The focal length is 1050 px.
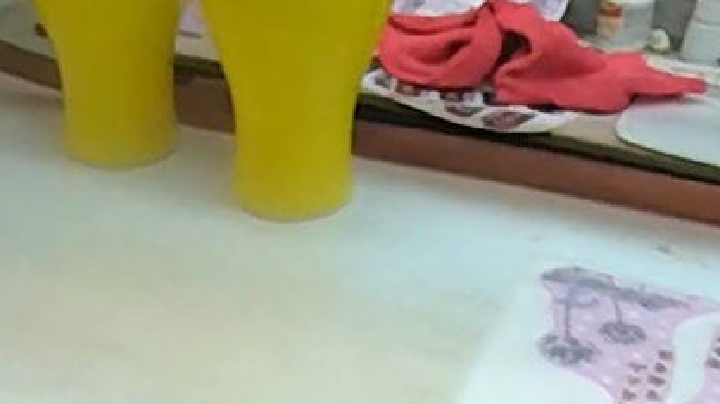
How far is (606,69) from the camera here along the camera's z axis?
72.0 centimetres

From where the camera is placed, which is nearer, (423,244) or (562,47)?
(423,244)

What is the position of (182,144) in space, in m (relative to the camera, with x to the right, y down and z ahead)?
(-0.114, -0.037, 0.680)

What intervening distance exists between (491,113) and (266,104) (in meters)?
0.17

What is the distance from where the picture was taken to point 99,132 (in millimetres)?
657

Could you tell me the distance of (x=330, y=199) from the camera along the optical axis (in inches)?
24.35

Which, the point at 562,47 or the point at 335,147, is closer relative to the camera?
the point at 335,147

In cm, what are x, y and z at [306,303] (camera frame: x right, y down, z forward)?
(-2.8, 5.2, 54.4)

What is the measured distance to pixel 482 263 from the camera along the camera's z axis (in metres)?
0.57

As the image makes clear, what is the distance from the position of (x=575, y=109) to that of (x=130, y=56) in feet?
0.94

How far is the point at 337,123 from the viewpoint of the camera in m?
0.59

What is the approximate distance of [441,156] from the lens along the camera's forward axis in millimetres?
661

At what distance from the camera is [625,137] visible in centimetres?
66.9

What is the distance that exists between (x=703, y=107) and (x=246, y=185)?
0.32m

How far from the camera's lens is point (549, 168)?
64.5 centimetres

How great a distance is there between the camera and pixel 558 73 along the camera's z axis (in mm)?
705

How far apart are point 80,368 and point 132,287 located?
0.07 metres

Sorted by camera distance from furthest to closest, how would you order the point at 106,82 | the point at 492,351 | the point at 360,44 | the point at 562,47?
the point at 562,47 > the point at 106,82 > the point at 360,44 > the point at 492,351

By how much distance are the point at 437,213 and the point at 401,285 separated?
0.07 m

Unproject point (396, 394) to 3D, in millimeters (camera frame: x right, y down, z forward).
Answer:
(17, 88, 478)

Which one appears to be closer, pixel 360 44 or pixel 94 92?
pixel 360 44

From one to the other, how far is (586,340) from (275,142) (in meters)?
0.20

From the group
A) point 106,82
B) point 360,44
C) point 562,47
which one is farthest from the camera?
point 562,47
